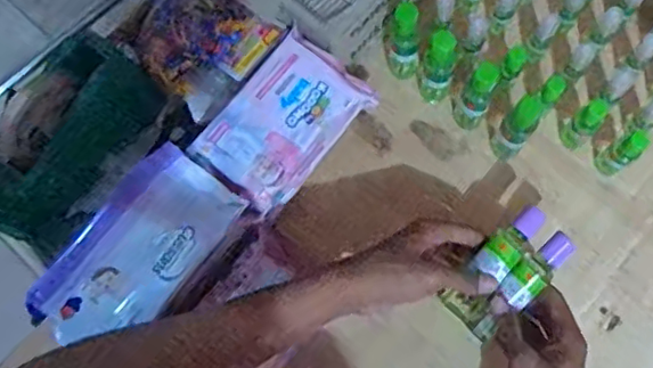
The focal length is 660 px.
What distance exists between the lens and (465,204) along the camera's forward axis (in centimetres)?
65.9

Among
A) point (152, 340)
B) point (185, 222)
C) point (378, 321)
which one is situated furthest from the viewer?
point (378, 321)

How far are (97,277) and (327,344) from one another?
21.4cm

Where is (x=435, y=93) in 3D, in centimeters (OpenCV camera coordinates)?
(11.3, -9.3, 66.9)

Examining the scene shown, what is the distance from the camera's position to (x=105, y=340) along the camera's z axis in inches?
18.88

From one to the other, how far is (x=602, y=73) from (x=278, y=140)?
0.347m

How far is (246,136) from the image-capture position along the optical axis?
618 millimetres

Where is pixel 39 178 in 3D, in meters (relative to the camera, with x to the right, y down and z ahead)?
(-0.265, -0.006, 0.643)

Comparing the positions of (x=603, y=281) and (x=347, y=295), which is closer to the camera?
(x=347, y=295)

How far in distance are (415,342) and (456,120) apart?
0.226 meters

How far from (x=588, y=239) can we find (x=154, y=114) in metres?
0.451

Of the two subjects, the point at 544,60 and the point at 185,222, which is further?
the point at 544,60

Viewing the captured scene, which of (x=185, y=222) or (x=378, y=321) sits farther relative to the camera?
(x=378, y=321)

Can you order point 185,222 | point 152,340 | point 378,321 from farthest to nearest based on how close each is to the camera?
point 378,321 > point 185,222 > point 152,340

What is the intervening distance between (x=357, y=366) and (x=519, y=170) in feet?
0.822

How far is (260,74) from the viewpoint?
62.9cm

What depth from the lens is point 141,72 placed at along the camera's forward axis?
63.9 cm

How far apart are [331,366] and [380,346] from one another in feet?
0.162

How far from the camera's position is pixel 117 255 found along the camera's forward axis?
56.8 cm

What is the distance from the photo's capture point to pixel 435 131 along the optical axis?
67.1cm

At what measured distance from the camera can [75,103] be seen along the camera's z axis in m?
0.618

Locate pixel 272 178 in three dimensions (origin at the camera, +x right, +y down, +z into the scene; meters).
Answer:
(-0.048, -0.006, 0.613)

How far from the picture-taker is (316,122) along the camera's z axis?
2.036ft
